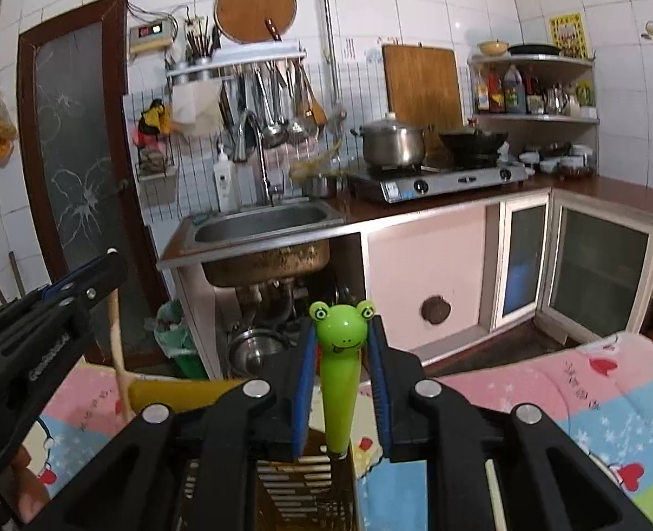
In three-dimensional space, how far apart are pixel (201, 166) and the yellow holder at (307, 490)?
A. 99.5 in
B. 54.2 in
B. 54.2 in
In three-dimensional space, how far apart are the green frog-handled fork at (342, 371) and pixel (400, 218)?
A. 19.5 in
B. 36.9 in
B. 36.9 in
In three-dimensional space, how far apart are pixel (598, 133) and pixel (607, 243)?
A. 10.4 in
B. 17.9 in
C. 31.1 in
C. 31.1 in
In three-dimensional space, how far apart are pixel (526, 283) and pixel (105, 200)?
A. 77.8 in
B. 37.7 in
A. 77.8 in
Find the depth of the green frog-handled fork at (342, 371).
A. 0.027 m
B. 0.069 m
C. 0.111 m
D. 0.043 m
C. 0.111 m
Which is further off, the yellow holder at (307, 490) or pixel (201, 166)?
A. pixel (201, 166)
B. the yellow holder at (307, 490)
A. pixel (201, 166)
